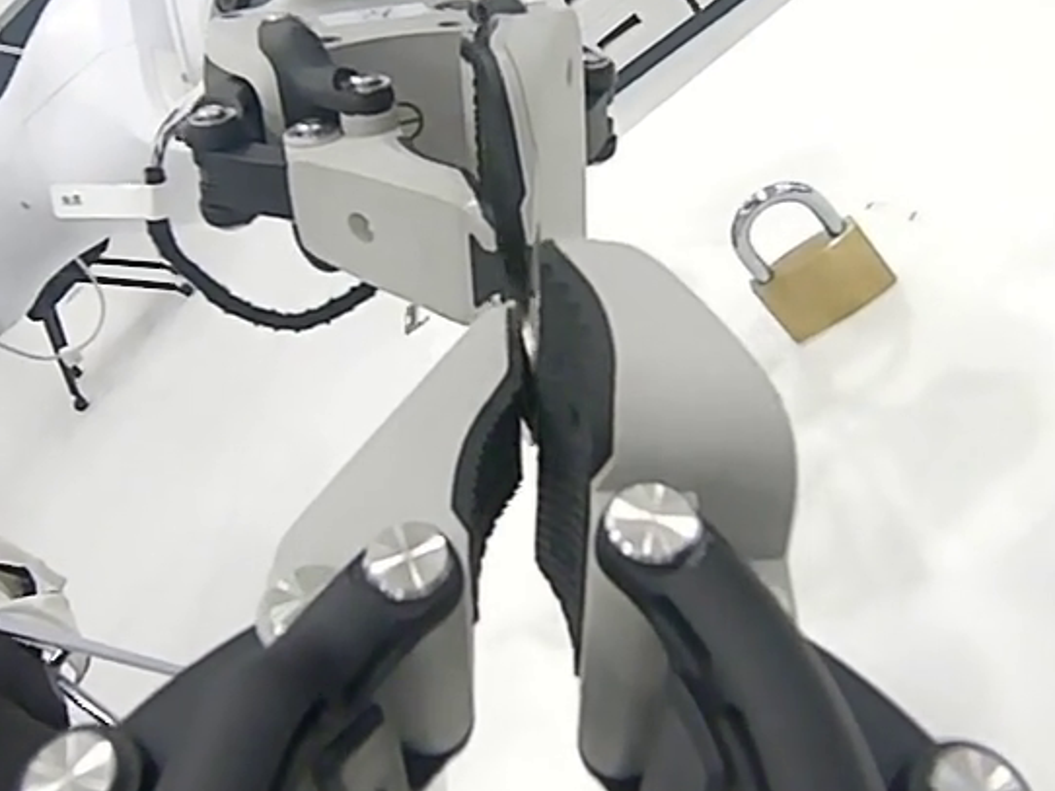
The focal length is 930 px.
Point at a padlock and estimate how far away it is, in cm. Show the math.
Pixel: (830, 277)
Endpoints: (756, 290), (849, 223)
Size in the image = √((849 - 756)² + (290 - 223)²) = 115 px
True size ≈ 4.0 cm
Depth = focal length · true size / size in the image = 930 · 4.0 / 115 = 32.3 cm
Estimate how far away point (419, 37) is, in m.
0.19
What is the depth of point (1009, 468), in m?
0.27
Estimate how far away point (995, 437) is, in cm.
27.6
